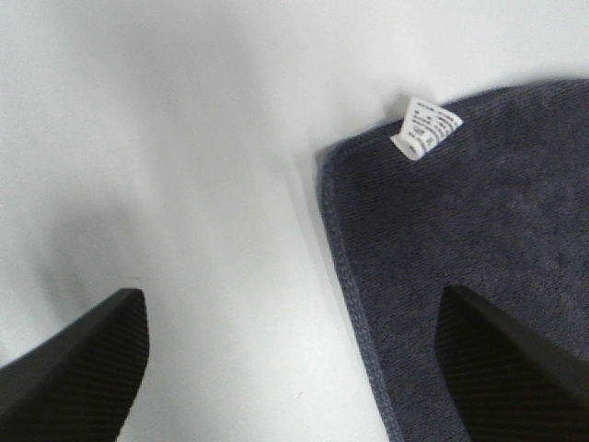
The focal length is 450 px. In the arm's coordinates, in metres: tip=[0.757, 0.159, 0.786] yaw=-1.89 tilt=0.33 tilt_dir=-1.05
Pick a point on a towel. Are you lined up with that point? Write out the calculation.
Towel: pixel (479, 259)
Where the gripper would land: (256, 264)
Gap right in the picture ≈ 0.098 m
Gap up in the picture ≈ -0.001 m
Picture right, in the arm's axes = (cos(yaw), sin(yaw)) = (cos(-1.89), sin(-1.89)) = (-0.314, -0.949)
Picture up, in the arm's axes = (-sin(yaw), cos(yaw)) = (0.949, -0.314)
Move = gap right × picture right + gap up × picture up = 0.098 × (-0.314, -0.949) + (-0.001) × (0.949, -0.314) = (-0.032, -0.093) m
New position = tip + move = (0.757, 0.159) + (-0.032, -0.093) = (0.725, 0.066) m
Length of the move = √((-0.032)² + (-0.093)²) = 0.098 m
Lined up (within 0.02 m)? 0.098 ≥ 0.02, so no
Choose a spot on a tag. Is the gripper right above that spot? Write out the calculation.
Tag: pixel (425, 127)
Where the gripper would land: (256, 264)
Gap right in the picture ≈ 0.064 m
Gap up in the picture ≈ 0.055 m
Picture right, in the arm's axes = (cos(yaw), sin(yaw)) = (cos(-1.89), sin(-1.89)) = (-0.314, -0.949)
Picture up, in the arm's axes = (-sin(yaw), cos(yaw)) = (0.949, -0.314)
Move = gap right × picture right + gap up × picture up = 0.064 × (-0.314, -0.949) + 0.055 × (0.949, -0.314) = (0.032, -0.078) m
New position = tip + move = (0.757, 0.159) + (0.032, -0.078) = (0.789, 0.081) m
Length of the move = √(0.032² + (-0.078)²) = 0.084 m
Lined up (within 0.02 m)? 0.084 ≥ 0.02, so no
